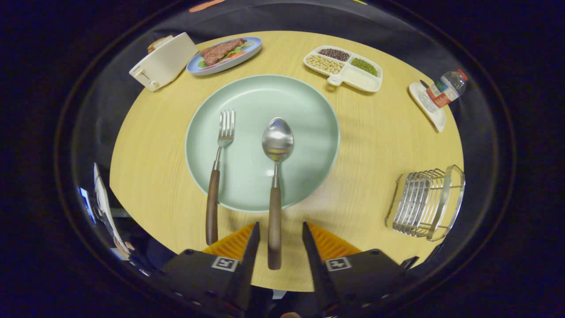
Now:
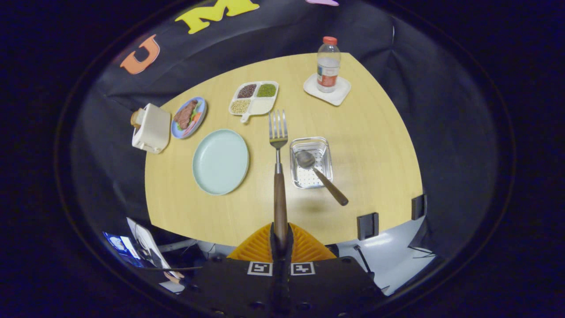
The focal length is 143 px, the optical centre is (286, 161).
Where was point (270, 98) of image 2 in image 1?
[373, 77]
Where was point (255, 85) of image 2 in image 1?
[347, 54]
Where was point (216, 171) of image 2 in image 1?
[238, 151]
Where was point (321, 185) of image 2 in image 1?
[408, 229]
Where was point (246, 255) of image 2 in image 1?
on the gripper
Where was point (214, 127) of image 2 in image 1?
[264, 73]
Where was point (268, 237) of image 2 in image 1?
on the gripper
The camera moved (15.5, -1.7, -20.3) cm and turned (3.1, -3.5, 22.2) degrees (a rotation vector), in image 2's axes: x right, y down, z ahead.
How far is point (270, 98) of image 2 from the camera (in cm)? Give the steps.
In image 1: (373, 77)
Lens distortion: too large to triangulate
Estimated depth ≈ 39.8 cm
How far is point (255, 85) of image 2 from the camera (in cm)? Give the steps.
In image 1: (347, 54)
Lens distortion: too large to triangulate
Estimated depth ≈ 43.3 cm
